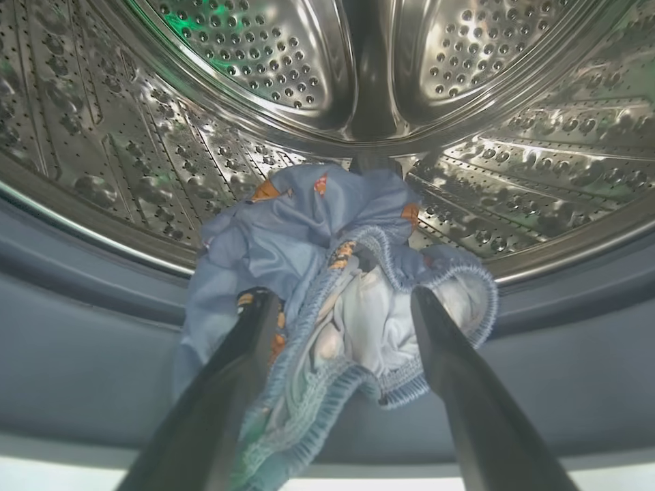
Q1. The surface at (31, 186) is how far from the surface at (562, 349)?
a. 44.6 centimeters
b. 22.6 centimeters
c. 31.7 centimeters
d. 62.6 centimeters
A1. b. 22.6 centimeters

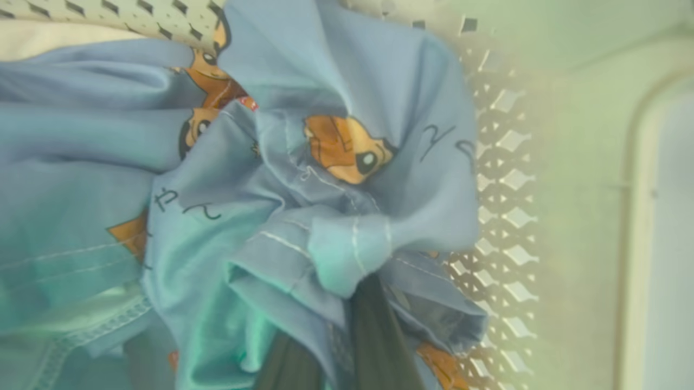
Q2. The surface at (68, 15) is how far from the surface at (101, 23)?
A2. 1.3 centimeters

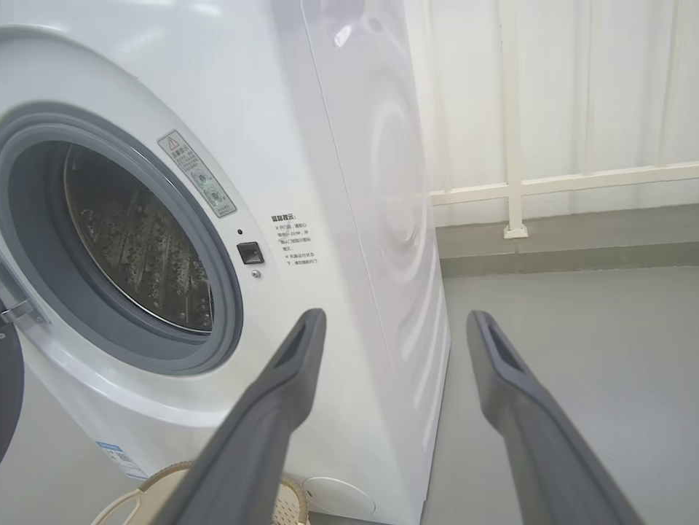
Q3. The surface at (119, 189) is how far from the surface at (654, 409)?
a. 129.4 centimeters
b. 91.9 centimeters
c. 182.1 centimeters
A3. b. 91.9 centimeters

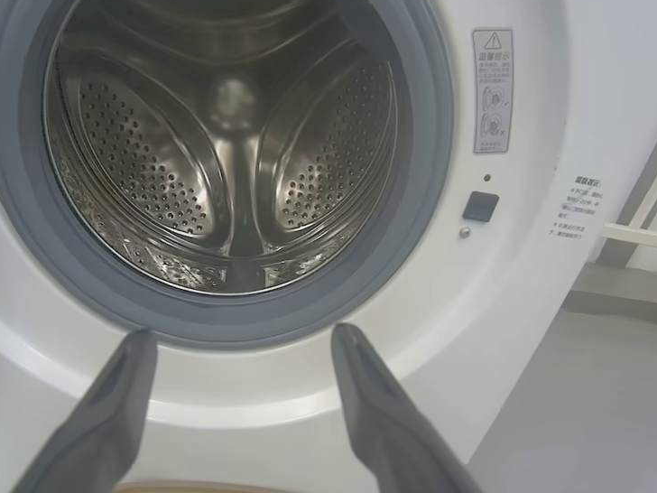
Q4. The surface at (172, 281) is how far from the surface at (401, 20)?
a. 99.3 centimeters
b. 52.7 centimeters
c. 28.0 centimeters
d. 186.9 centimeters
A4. c. 28.0 centimeters

